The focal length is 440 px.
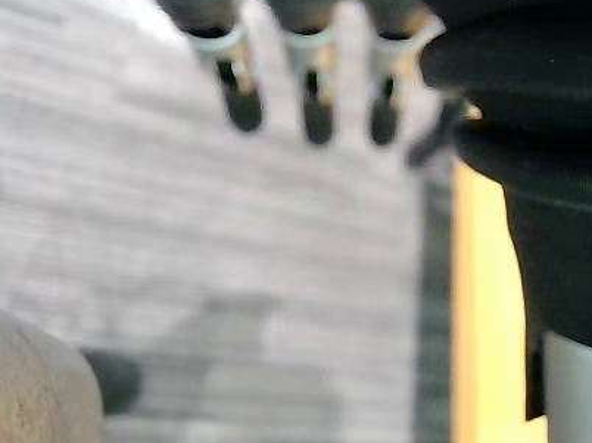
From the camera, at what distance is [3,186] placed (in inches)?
21.01

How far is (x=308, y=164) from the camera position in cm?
67.9

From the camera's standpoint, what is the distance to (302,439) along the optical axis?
550mm

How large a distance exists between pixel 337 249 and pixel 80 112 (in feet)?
1.25

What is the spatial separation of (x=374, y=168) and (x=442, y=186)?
0.14m

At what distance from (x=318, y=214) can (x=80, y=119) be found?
331 mm

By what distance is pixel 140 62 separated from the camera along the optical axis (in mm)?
640

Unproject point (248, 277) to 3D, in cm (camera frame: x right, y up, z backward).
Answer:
(-6.1, -7.3, -59.2)

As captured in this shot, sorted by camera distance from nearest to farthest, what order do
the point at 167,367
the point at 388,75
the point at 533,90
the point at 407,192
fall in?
the point at 533,90 < the point at 388,75 < the point at 167,367 < the point at 407,192

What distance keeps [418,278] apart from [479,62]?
0.65 metres

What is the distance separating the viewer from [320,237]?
0.65 m

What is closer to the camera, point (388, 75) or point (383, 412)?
point (388, 75)

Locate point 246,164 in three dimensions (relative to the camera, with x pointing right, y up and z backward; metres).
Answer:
(-0.069, 0.082, -0.644)

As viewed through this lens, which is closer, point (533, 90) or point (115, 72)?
point (533, 90)

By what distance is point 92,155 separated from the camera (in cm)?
57.7

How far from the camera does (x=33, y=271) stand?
0.52 metres

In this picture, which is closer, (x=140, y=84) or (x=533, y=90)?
(x=533, y=90)

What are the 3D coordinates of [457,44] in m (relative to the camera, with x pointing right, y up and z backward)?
(0.025, 0.027, -0.068)

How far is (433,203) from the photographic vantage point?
740 mm

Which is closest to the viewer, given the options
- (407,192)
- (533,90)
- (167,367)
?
(533,90)

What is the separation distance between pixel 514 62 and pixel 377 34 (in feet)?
0.26

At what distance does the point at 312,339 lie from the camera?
0.59 metres

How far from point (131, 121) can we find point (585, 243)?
617mm
